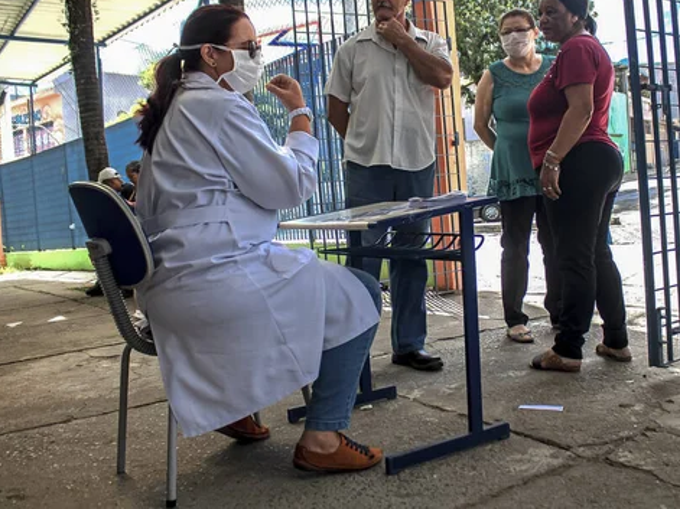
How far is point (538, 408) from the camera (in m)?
3.051
